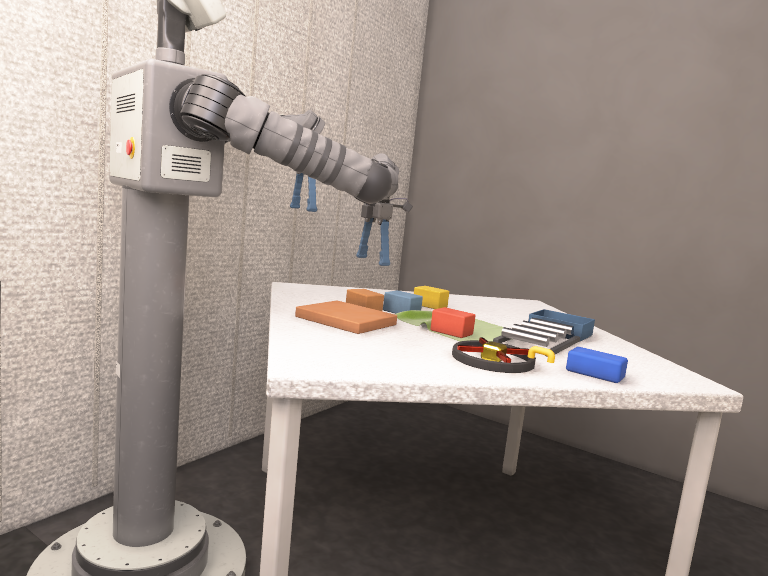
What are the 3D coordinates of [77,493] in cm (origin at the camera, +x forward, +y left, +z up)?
(182.9, 96.6, -64.8)

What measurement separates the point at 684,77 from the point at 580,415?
1.50 meters

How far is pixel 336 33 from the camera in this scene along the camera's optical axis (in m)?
2.43

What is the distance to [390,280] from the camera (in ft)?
10.20

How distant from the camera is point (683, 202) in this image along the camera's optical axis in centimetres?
236.6

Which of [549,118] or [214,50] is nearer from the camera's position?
[214,50]

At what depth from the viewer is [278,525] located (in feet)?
3.82

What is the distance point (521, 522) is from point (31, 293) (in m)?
1.71

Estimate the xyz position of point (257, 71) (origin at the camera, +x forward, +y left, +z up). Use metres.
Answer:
(2.119, 0.462, 0.791)

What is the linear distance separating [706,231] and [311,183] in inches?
63.54

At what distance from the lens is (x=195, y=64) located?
1903 mm

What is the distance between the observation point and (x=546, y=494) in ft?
7.33

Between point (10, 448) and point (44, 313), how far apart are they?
39.1cm

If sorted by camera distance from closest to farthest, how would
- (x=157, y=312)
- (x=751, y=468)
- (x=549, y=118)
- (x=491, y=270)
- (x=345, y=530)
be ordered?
(x=157, y=312)
(x=345, y=530)
(x=751, y=468)
(x=549, y=118)
(x=491, y=270)

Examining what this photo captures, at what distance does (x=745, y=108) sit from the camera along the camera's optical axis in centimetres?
222.2

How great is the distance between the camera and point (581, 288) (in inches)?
103.37

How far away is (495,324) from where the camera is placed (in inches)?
69.51

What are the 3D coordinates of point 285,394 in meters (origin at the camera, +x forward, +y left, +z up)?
(1.103, 0.187, -0.203)

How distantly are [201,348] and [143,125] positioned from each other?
1.10 meters

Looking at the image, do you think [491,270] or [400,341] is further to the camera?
[491,270]

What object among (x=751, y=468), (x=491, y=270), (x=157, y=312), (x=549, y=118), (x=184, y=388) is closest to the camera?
(x=157, y=312)

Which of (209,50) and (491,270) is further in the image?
(491,270)

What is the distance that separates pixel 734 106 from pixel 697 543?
1625 millimetres
